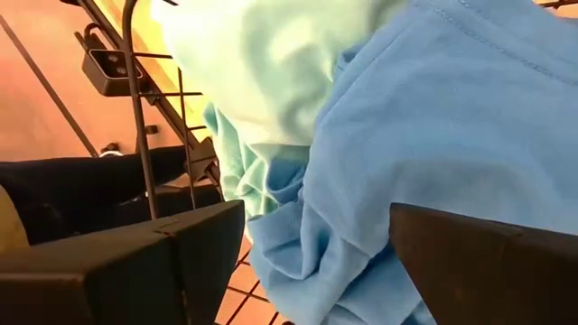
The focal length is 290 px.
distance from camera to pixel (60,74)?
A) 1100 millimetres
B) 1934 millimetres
B)
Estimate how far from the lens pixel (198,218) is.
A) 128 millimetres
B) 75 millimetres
B)
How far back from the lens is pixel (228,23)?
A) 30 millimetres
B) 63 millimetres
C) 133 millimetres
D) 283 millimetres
C)
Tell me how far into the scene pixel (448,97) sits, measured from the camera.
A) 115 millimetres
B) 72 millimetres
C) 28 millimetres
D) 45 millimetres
A)
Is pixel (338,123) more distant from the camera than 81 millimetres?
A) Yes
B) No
A)
